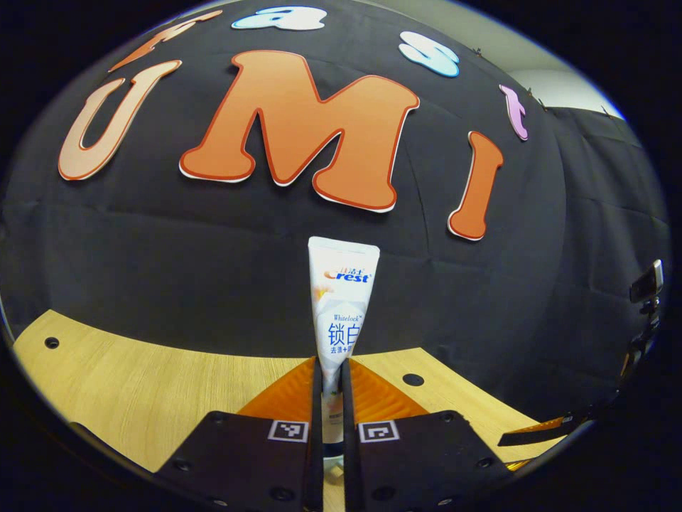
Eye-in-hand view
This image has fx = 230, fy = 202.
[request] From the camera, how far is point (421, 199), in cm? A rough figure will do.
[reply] 43 centimeters
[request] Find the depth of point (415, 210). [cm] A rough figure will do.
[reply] 43 centimeters
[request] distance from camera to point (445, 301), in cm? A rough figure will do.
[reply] 55 centimeters
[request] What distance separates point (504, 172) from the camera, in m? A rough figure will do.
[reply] 0.50 meters
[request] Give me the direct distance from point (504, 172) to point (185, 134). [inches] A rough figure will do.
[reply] 31 inches
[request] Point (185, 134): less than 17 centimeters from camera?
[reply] nope
